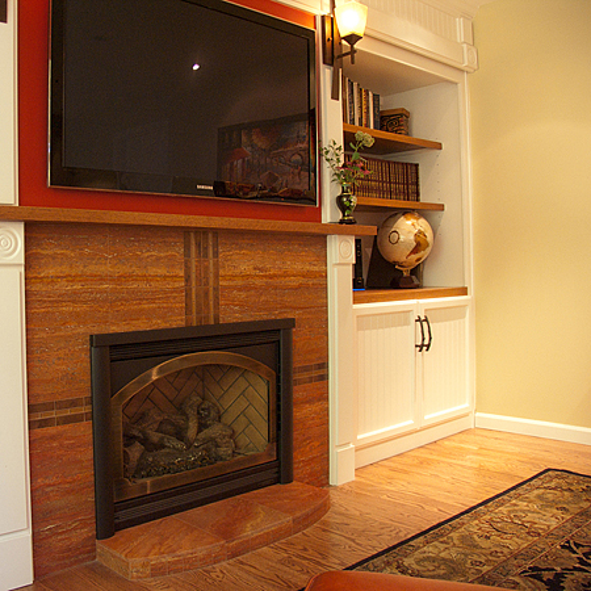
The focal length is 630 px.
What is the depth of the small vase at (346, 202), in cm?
293.4
